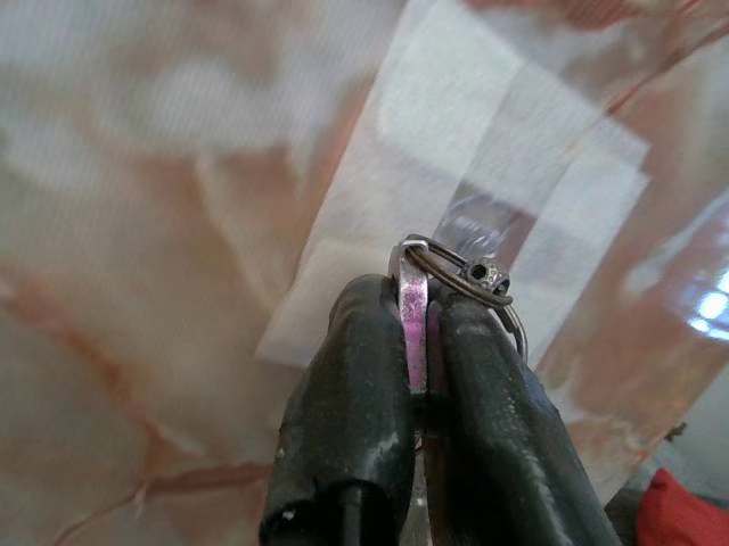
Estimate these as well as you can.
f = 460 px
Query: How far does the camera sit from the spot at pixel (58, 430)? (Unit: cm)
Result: Its depth is about 12.6 centimetres.
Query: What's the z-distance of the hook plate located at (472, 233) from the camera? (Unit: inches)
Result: Roughly 5.3 inches.
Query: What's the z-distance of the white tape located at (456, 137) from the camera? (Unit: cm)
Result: It's 12.0 centimetres away.
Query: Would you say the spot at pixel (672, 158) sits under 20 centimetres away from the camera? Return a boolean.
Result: True
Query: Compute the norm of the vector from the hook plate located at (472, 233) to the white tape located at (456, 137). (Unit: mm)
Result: About 30 millimetres apart.
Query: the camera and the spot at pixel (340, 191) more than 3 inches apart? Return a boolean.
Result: True
